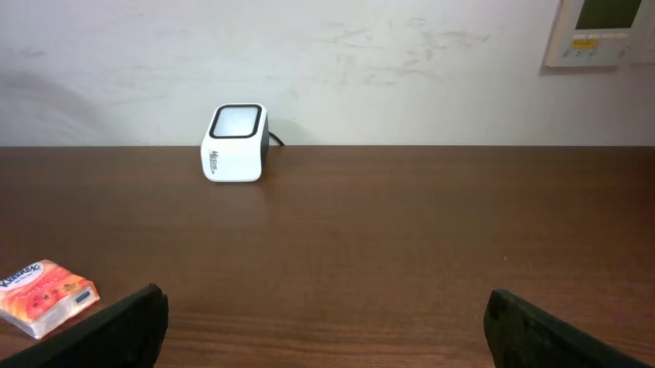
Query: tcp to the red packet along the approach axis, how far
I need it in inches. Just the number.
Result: 5.8
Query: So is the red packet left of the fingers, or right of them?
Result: left
